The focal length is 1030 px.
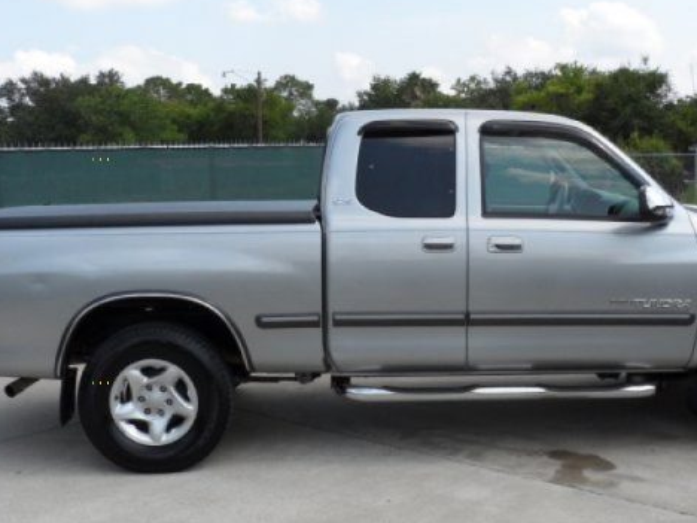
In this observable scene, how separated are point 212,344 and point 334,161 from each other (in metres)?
1.24

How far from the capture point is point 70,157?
476 inches

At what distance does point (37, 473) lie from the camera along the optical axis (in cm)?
576

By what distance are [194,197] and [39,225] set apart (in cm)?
800

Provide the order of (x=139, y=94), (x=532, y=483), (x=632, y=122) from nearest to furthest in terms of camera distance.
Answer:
(x=532, y=483), (x=632, y=122), (x=139, y=94)

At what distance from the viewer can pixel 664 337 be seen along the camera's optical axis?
18.7 feet

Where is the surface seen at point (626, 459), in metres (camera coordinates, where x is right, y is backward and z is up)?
(1.56, -5.68, -1.11)

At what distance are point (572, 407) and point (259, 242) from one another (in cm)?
262

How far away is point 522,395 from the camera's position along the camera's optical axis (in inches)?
221

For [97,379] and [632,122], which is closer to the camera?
[97,379]

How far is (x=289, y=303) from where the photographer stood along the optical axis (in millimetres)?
5583

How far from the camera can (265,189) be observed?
47.6ft

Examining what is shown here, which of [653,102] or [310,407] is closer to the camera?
[310,407]

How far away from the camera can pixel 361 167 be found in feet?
19.0

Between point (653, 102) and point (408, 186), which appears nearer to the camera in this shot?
point (408, 186)

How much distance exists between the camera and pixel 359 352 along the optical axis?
5.67m

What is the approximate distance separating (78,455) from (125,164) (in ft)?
23.6

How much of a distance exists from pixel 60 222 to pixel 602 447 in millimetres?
3317

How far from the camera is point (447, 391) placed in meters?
5.63

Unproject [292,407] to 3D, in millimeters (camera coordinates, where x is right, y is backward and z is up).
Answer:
(-386, -7113, -1012)

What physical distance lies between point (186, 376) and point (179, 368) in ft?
0.19

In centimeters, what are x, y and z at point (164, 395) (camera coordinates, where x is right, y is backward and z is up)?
(-100, -564, -73)

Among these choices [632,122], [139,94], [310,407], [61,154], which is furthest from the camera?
[139,94]
